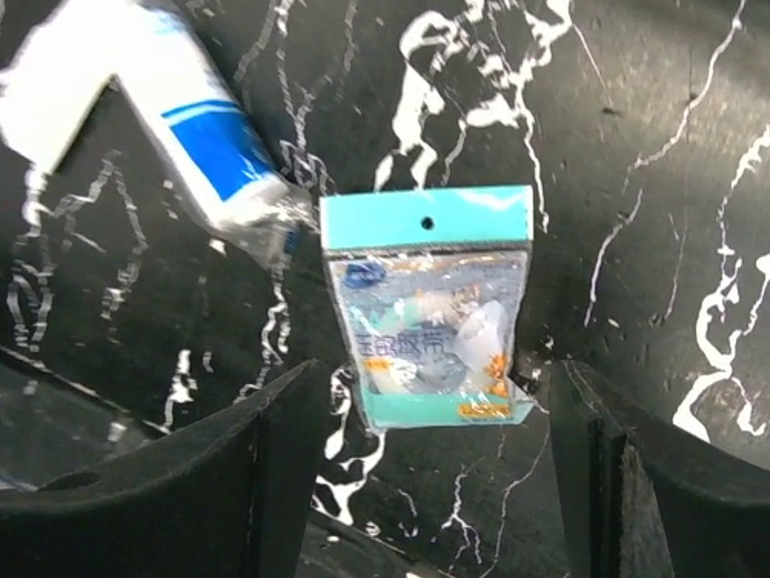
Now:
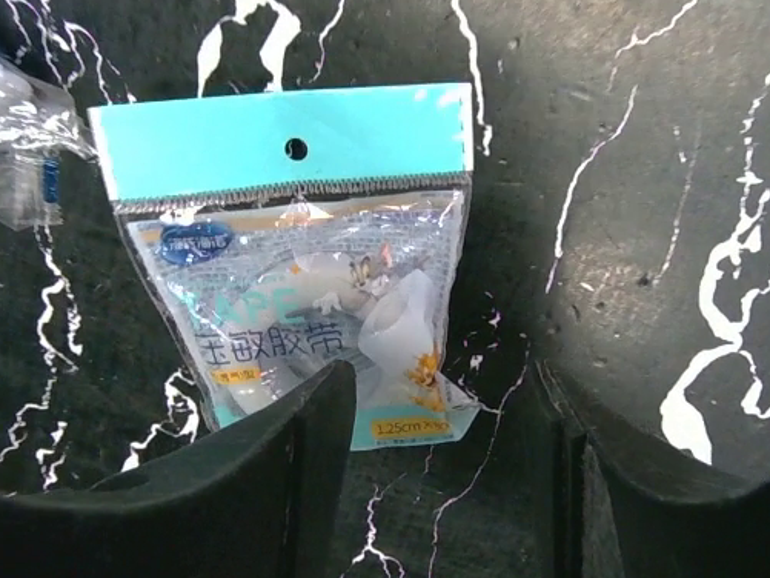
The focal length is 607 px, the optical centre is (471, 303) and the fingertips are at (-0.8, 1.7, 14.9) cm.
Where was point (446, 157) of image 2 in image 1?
[516, 230]
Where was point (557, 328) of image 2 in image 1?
[592, 351]
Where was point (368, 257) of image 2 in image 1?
[463, 289]
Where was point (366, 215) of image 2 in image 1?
[465, 265]
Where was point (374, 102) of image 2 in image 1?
[474, 197]
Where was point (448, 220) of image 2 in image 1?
[516, 270]
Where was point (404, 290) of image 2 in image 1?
[484, 312]
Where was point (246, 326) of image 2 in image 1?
[386, 332]
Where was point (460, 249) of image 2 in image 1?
[524, 290]
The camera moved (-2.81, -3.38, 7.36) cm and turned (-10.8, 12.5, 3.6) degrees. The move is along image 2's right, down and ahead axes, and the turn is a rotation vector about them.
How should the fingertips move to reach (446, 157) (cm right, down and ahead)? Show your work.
Same point in image 1: (516, 230)
Lens distortion: small
Without the rotation = (516, 230) rotated by (10.8, -12.5, -3.6) degrees = (373, 110)
Shift in x = 373 - 446 = -73 px
Pixels from centre = 373 - 471 = -98 px
Depth = (focal length * move right - pixels from centre * move ahead) / shift = (607 * (-2.81) - (-98) * 7.36) / (-73) = (-1705.67 - (-721.28)) / (-73) = -984.39 / (-73) = 13.5 cm
Right of the camera = (x - centre x) * depth / focal length = (446 - 471) * 13.5 / 607 = -0.6 cm
Down from the camera = (y - centre y) * depth / focal length = (157 - 303) * 13.5 / 607 = -3.2 cm
From the fingertips = (right, down, depth) - fingertips = (-0.6, -3.2, 13.5) - (-0.8, 1.7, 14.9) = (0.2, -4.9, -1.4) cm
Between the fingers? no
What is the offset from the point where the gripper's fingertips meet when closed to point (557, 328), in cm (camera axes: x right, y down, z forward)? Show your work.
Same point in image 1: (592, 351)
Lens distortion: small
Without the rotation = (592, 351) rotated by (10.8, -12.5, -3.6) degrees = (457, 233)
Shift in x = 457 - 557 = -100 px
Pixels from centre = 457 - 471 = -14 px
Depth = (focal length * move right - pixels from centre * move ahead) / shift = (607 * (-2.81) - (-14) * 7.36) / (-100) = (-1705.67 - (-103.04)) / (-100) = -1602.63 / (-100) = 16.0 cm
Right of the camera = (x - centre x) * depth / focal length = (557 - 471) * 16.0 / 607 = 2.3 cm
Down from the camera = (y - centre y) * depth / focal length = (328 - 303) * 16.0 / 607 = 0.7 cm
From the fingertips = (right, down, depth) - fingertips = (2.3, 0.7, 16.0) - (-0.8, 1.7, 14.9) = (3.1, -1.0, 1.1) cm
Between the fingers? maybe
